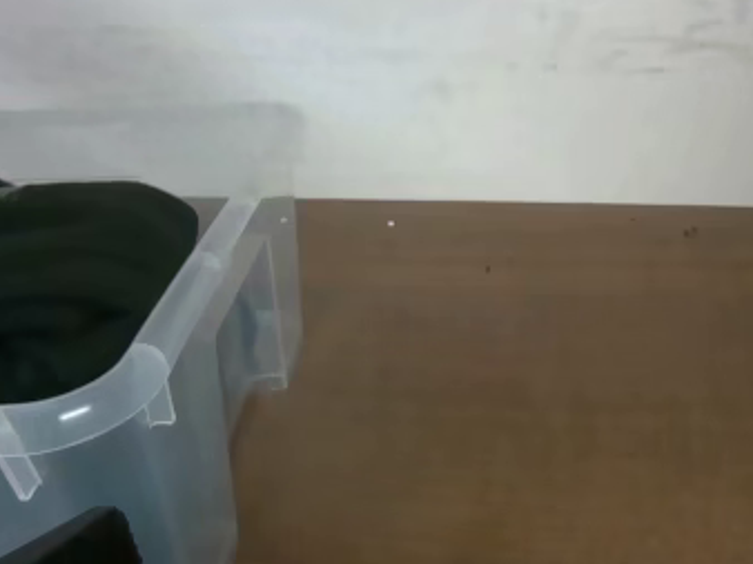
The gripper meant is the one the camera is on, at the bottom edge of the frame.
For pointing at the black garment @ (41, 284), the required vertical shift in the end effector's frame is down.
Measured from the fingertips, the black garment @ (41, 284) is 9.3 inches away.
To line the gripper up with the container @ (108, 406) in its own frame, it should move 3.8 inches to the left and 1.5 inches down.
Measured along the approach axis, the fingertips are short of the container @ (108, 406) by 3.3 inches.
